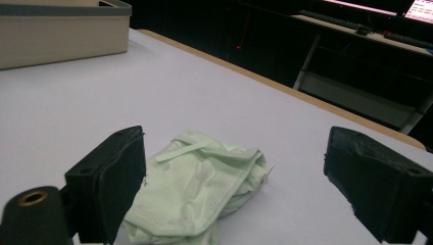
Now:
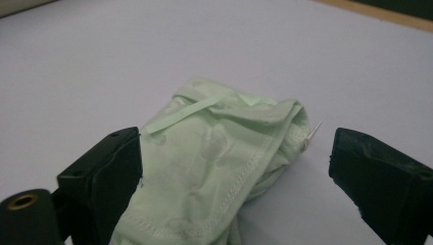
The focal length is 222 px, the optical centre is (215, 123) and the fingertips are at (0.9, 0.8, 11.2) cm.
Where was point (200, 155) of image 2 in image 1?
[194, 178]
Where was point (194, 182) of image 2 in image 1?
[189, 195]
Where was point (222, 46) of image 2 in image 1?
[206, 110]
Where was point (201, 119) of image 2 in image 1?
[195, 156]
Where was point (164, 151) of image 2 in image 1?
[168, 174]
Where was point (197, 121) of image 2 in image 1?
[192, 157]
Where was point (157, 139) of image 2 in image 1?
[163, 166]
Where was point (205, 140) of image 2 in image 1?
[198, 169]
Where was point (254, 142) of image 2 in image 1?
[231, 172]
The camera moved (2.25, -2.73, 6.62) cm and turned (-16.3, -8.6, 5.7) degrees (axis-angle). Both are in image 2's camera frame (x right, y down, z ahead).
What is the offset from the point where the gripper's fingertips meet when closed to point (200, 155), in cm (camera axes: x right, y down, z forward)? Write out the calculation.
Same point in image 1: (194, 178)
Lens distortion: small
Without the rotation = (194, 178) rotated by (16.3, 8.6, -5.7) degrees = (230, 114)
Parallax in y = 114 - 155 = -41 px
Pixels from centre = 114 - 123 = -9 px
Depth = (focal length * move down - pixels from centre * move ahead) / parallax = (222 * (-2.73) - (-9) * 6.62) / (-41) = (-606.06 - (-59.58)) / (-41) = -546.48 / (-41) = 13.3 cm
Right of the camera = (x - centre x) * depth / focal length = (200 - 215) * 13.3 / 222 = -0.9 cm
Down from the camera = (y - centre y) * depth / focal length = (155 - 123) * 13.3 / 222 = 1.9 cm
From the fingertips = (right, down, depth) - fingertips = (-0.9, 1.9, 13.3) - (0.9, 0.8, 11.2) = (-1.8, 1.1, 2.1) cm
Would the fingertips close on that exact spot? no
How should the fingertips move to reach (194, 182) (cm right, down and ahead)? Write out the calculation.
Same point in image 1: (189, 195)
Lens distortion: small
Without the rotation = (189, 195) rotated by (16.3, 8.6, -5.7) degrees = (227, 130)
Parallax in y = 130 - 182 = -52 px
Pixels from centre = 130 - 123 = 7 px
Depth = (focal length * move down - pixels from centre * move ahead) / parallax = (222 * (-2.73) - 7 * 6.62) / (-52) = (-606.06 - 46.34) / (-52) = -652.4 / (-52) = 12.5 cm
Right of the camera = (x - centre x) * depth / focal length = (194 - 215) * 12.5 / 222 = -1.2 cm
Down from the camera = (y - centre y) * depth / focal length = (182 - 123) * 12.5 / 222 = 3.3 cm
From the fingertips = (right, down, depth) - fingertips = (-1.2, 3.3, 12.5) - (0.9, 0.8, 11.2) = (-2.1, 2.5, 1.3) cm
Would the fingertips close on that exact spot? no
